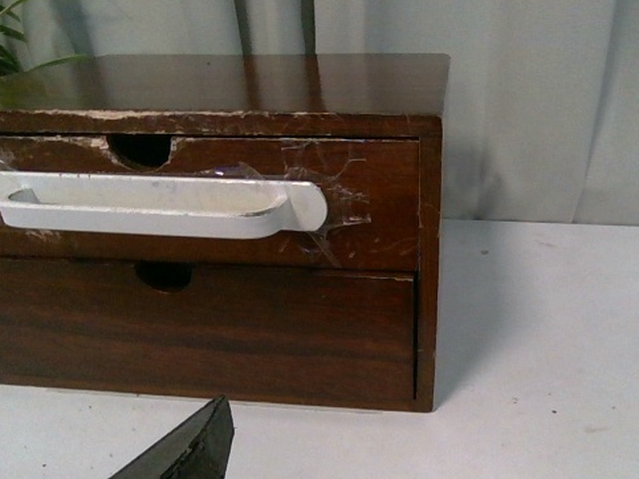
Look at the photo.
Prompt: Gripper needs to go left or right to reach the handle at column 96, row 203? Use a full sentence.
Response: In the photo, the handle is found to the left of the gripper.

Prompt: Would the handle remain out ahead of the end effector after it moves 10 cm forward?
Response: yep

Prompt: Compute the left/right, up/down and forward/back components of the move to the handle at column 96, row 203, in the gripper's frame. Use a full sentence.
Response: Using the gripper's own axes, the move from the fingertips to the handle at column 96, row 203 is 18.2 cm to the left, 3.9 cm down and 21.2 cm forward.

